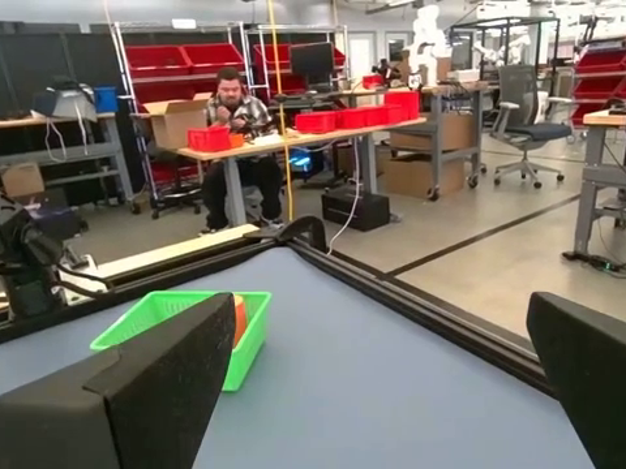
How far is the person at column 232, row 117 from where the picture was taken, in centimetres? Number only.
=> 281.9
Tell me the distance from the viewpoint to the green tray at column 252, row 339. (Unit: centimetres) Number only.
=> 42.8
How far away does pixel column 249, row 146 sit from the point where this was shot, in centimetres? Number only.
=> 257.6
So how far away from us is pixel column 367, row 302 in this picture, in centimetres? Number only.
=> 54.1
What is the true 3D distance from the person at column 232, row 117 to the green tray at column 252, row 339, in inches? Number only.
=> 101.9
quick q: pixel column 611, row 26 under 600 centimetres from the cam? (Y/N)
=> Y
